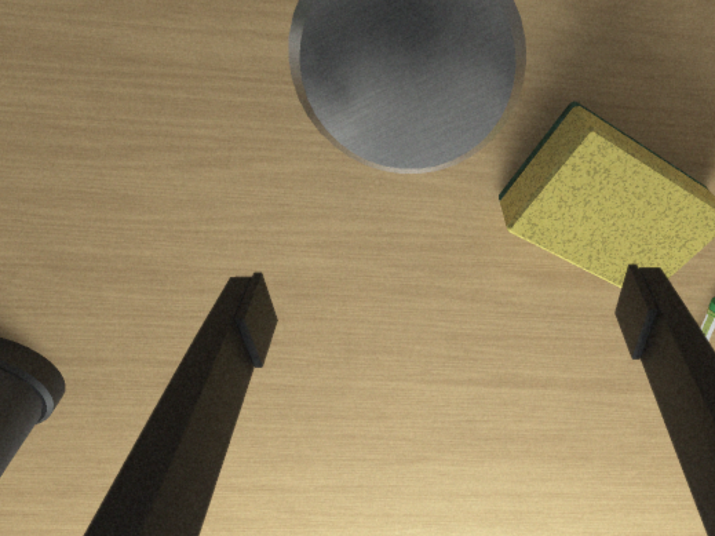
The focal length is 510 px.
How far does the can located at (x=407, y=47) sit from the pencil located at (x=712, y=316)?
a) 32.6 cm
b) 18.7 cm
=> a
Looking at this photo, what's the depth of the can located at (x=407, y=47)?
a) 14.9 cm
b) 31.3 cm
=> a
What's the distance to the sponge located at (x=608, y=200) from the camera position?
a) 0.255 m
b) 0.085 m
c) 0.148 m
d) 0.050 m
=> a
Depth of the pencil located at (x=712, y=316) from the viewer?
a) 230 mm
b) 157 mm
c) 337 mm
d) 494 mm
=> c
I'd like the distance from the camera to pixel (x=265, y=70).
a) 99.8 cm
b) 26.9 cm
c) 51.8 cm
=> b
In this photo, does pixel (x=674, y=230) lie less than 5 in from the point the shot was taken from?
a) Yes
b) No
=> b
